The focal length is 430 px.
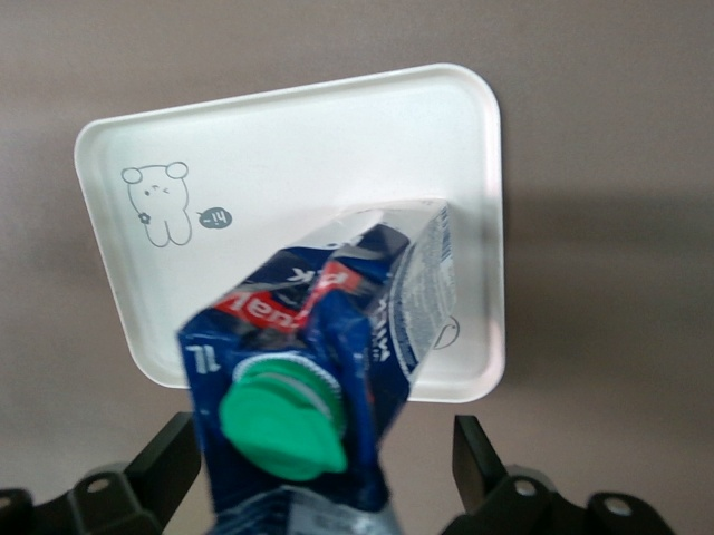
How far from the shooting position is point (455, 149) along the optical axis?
0.259 metres

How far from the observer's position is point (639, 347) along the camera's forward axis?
266mm

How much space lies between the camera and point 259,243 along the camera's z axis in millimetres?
316

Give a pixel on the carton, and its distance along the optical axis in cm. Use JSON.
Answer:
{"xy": [334, 324], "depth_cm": 10.9}

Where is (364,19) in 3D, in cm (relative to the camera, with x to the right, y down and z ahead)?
(0.3, -14.7, 25.2)

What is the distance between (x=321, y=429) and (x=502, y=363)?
210mm

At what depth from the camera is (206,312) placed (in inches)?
4.61

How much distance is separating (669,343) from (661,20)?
0.594 feet

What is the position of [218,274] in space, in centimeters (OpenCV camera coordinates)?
(-11.0, 0.4, 33.4)

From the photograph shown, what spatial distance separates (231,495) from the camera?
0.117m

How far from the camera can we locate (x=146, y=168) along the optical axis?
1.055 ft

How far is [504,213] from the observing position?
264 millimetres

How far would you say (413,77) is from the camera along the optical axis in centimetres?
25.3

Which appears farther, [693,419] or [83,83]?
[83,83]

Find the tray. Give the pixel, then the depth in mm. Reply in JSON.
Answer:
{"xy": [334, 146], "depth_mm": 279}

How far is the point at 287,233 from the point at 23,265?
0.267 metres

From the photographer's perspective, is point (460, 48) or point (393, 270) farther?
point (460, 48)

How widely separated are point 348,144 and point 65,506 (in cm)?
23.0

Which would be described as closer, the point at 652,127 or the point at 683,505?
the point at 652,127
